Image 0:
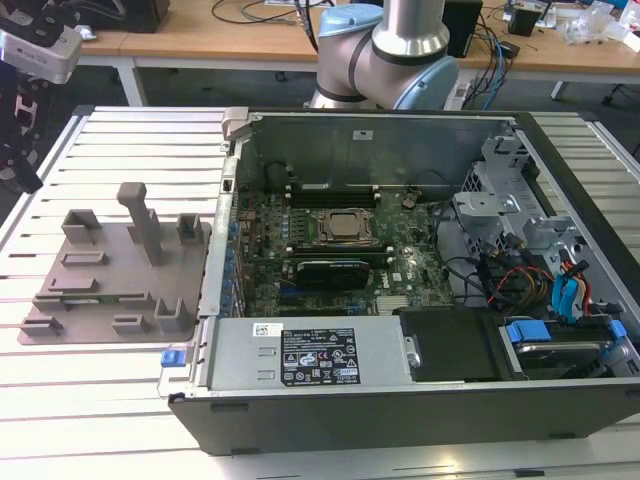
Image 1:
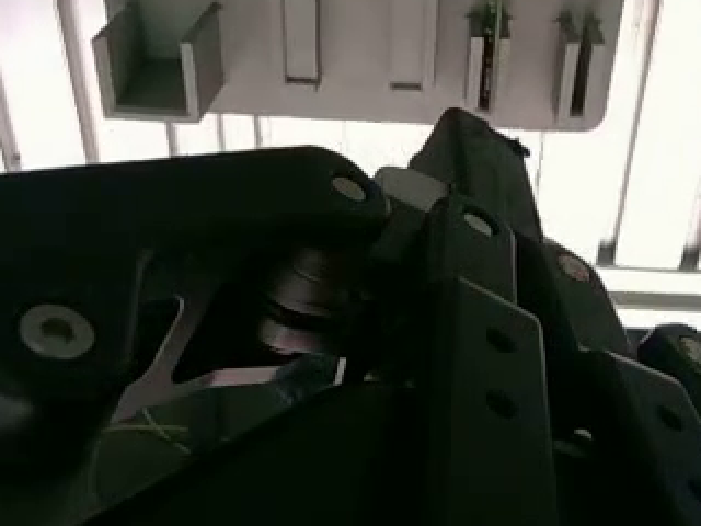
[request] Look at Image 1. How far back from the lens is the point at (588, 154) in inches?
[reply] around 14.8 inches
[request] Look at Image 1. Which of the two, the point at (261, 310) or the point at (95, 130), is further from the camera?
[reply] the point at (95, 130)
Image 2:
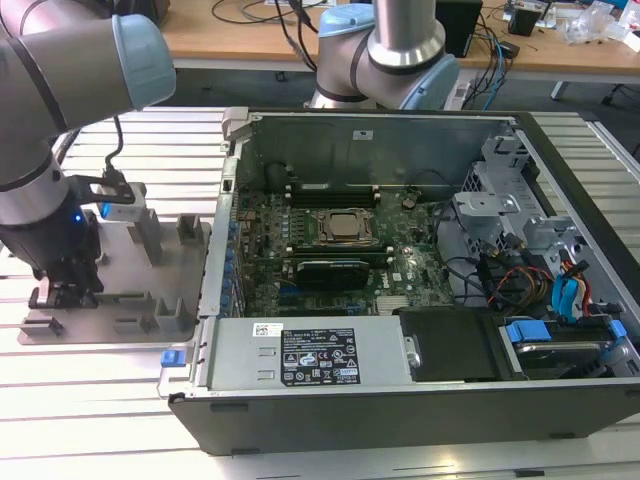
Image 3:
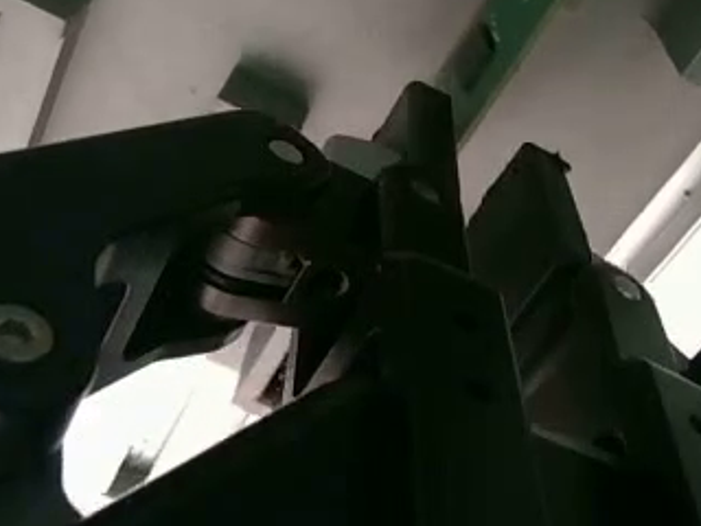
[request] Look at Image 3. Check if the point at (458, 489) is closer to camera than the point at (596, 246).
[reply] yes
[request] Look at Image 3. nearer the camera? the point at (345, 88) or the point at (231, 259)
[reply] the point at (231, 259)
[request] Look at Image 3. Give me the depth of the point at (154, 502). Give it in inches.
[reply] around 2.7 inches
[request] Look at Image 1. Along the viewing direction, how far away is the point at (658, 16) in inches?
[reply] around 13.2 inches
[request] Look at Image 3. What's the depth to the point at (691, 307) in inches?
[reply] around 8.0 inches
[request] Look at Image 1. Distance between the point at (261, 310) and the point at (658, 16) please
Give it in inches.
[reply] around 11.0 inches
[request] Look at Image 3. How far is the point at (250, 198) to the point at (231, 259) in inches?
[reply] around 0.3 inches
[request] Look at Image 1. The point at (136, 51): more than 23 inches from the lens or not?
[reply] no
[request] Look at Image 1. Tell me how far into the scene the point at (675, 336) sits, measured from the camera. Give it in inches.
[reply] around 4.9 inches
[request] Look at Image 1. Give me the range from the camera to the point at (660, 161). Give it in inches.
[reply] around 14.7 inches
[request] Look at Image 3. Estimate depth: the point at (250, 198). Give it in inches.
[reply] around 4.3 inches
